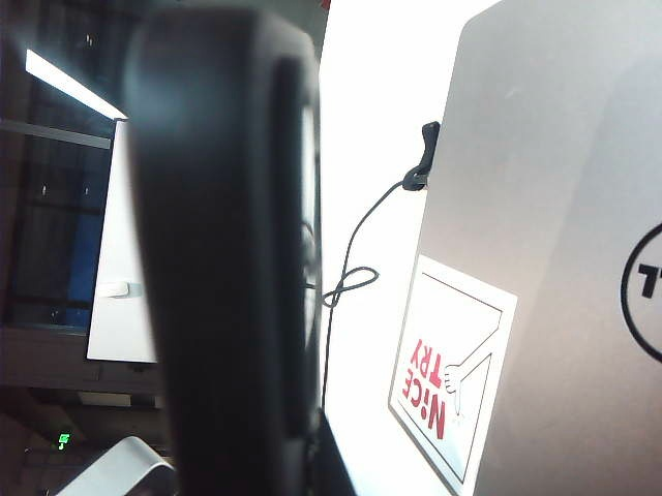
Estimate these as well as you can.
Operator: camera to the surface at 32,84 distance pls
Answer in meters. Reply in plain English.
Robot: The camera is separated from the surface at 32,84 by 3.98 m.
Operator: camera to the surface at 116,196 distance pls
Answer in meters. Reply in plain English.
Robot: The camera is separated from the surface at 116,196 by 2.31 m.
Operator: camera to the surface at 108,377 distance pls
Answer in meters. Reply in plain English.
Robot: The camera is separated from the surface at 108,377 by 3.52 m.
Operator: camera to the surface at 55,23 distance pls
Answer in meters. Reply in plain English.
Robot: The camera is separated from the surface at 55,23 by 3.97 m.
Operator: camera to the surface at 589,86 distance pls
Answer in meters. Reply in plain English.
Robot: The camera is separated from the surface at 589,86 by 0.17 m.
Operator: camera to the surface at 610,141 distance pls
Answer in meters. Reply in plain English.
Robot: The camera is separated from the surface at 610,141 by 0.15 m.
